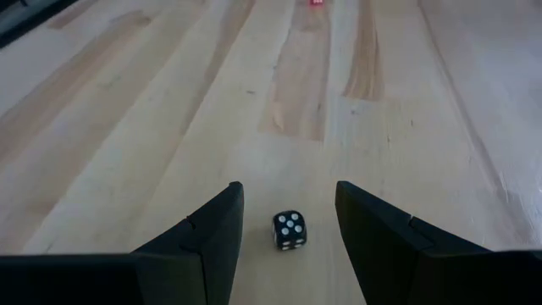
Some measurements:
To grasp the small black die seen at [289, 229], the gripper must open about 1.4 centimeters.
